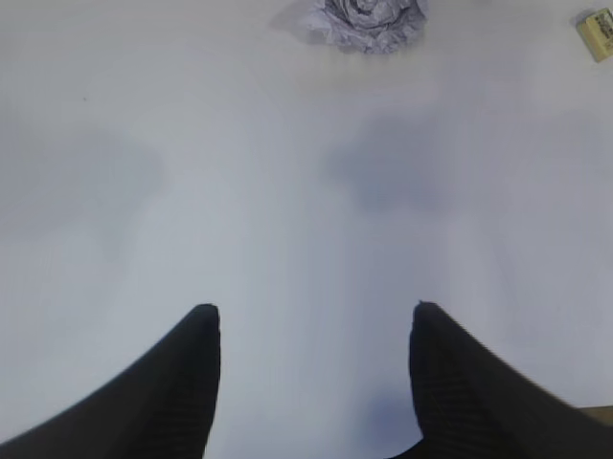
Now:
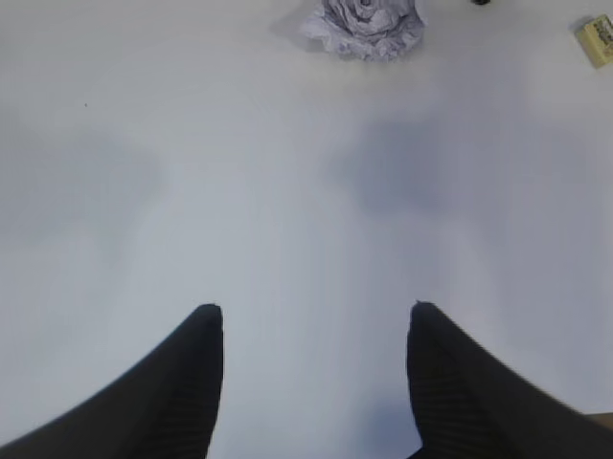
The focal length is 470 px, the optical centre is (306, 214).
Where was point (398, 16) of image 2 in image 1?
[399, 9]
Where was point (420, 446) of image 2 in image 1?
[421, 438]
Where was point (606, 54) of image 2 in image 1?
[608, 47]
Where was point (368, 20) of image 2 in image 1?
[369, 12]
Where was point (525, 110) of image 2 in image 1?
[526, 104]
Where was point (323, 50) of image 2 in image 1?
[323, 42]
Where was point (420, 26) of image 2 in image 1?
[422, 18]
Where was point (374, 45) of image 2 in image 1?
[374, 38]
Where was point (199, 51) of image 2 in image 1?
[199, 43]
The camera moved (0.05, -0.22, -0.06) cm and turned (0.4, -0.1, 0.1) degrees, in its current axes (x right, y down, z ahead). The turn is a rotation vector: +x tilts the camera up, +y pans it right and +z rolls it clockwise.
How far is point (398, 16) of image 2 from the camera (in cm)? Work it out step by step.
Match in image 1: (399, 9)
Lens distortion: small
Corrected for the turn = (399, 9) rotated by (-0.4, 0.1, -0.1) degrees = (399, 13)
Shift in y = 13 - 16 = -3 px, too small to triangulate
Depth: about 30.8 cm
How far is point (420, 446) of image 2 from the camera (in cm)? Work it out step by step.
Match in image 1: (421, 438)
Lens distortion: small
Corrected for the turn = (421, 438) rotated by (-0.4, 0.1, -0.1) degrees = (423, 442)
Shift in y = 442 - 446 = -4 px, too small to triangulate
Depth: about 31.6 cm
